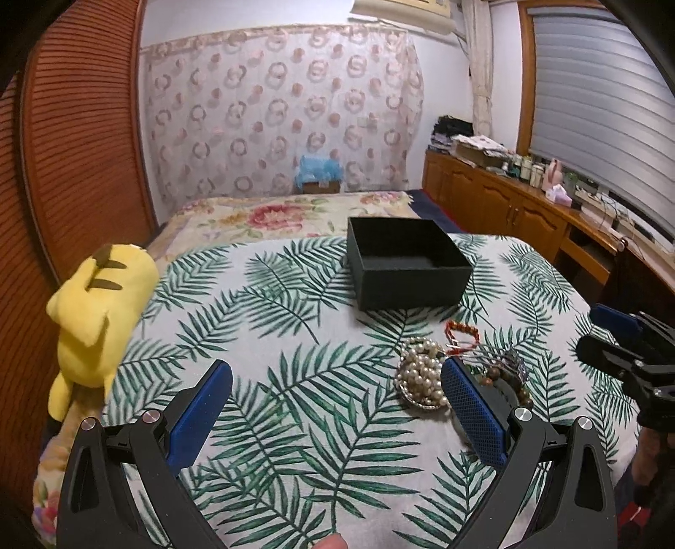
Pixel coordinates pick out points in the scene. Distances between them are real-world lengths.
Input: Checking: how far is the point at (246, 327) from the point at (303, 108)?
Output: approximately 204.4 centimetres
Input: Work out how far the point at (246, 327) is from the camera's viewpoint.
Output: approximately 26.2 centimetres
Input: If I drew a straight line from the point at (457, 496) to the point at (535, 221), how long would it be?
Output: approximately 150.1 centimetres
Input: Using depth, how far is the point at (131, 189) from the point at (514, 472)?
Output: approximately 134.0 centimetres
Input: Estimate the camera's range to the point at (469, 180).
Output: approximately 160.3 centimetres
